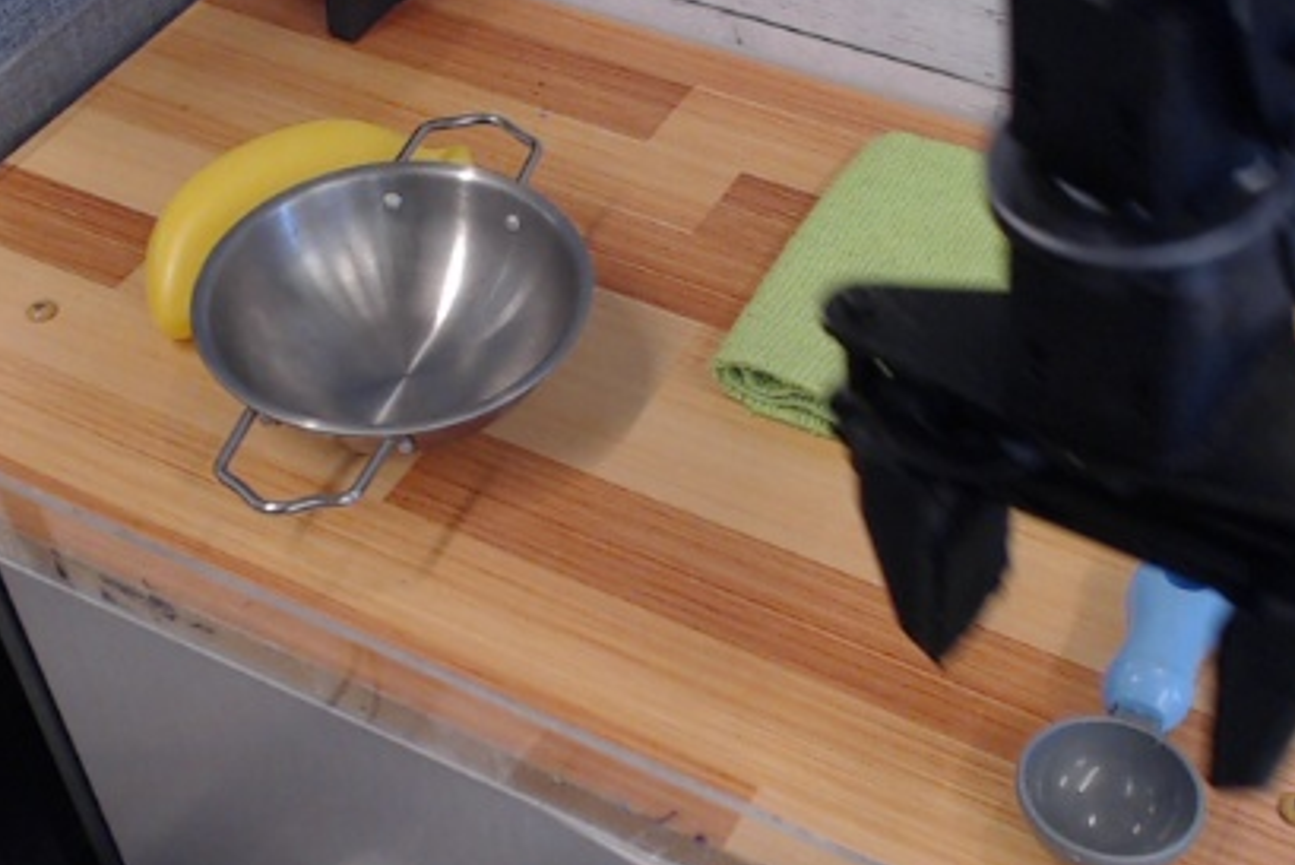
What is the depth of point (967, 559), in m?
0.336
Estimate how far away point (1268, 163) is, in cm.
25.4
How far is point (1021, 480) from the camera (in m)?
0.309
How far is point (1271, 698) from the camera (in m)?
0.289
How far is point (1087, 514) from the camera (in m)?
0.304
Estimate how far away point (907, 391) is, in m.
0.312
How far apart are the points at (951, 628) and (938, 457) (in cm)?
4.5
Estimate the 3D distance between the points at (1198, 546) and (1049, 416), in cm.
3.2
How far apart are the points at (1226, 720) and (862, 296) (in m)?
0.088
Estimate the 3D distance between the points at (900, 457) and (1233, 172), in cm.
7.9
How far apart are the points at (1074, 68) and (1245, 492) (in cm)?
7.0
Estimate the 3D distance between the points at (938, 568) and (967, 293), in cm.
4.9
